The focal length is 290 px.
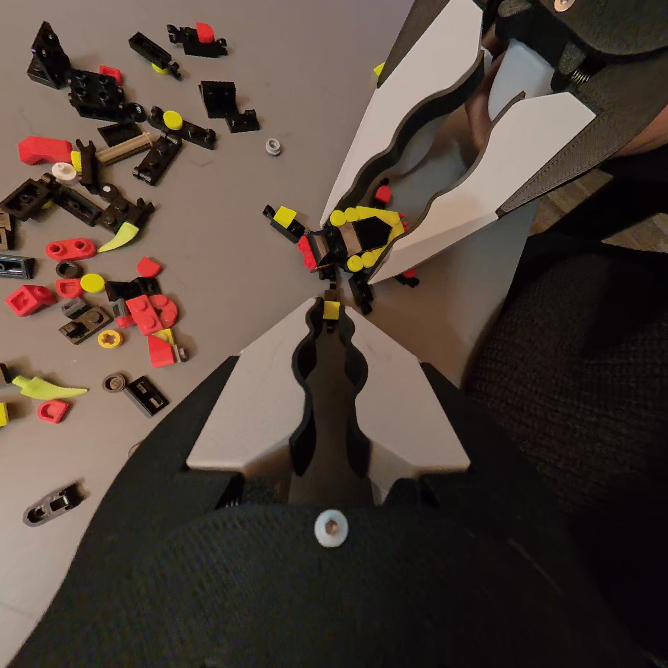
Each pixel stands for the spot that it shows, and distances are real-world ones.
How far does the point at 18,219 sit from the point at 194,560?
150 millimetres

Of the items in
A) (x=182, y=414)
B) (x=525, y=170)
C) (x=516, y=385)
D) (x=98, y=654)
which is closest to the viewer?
(x=98, y=654)

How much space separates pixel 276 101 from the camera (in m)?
0.164

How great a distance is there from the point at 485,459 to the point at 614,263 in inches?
8.51

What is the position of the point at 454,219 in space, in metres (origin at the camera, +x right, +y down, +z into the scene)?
(0.052, -0.049, 0.122)

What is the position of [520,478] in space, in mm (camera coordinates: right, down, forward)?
(41, 31, 61)

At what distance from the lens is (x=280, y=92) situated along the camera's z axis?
0.545 ft

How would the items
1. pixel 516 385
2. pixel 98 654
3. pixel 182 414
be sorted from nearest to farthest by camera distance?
pixel 98 654 → pixel 182 414 → pixel 516 385

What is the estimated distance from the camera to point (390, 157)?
13.4 cm

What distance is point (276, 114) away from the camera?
0.535ft

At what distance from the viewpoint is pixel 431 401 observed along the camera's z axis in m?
0.080

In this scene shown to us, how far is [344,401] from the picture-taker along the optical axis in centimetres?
15.2

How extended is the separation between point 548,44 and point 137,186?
17.8cm

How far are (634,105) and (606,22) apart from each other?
27 millimetres

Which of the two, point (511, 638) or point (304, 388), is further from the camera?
point (304, 388)

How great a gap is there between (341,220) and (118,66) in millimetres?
129

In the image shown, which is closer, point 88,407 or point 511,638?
point 511,638

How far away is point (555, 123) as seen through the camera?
103 mm

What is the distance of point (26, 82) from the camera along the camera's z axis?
0.409 feet

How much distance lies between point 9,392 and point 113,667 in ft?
0.390

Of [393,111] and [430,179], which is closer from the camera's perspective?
[393,111]

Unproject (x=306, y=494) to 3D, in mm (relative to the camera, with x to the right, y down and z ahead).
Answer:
(-13, 78, 138)

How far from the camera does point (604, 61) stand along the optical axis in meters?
0.096
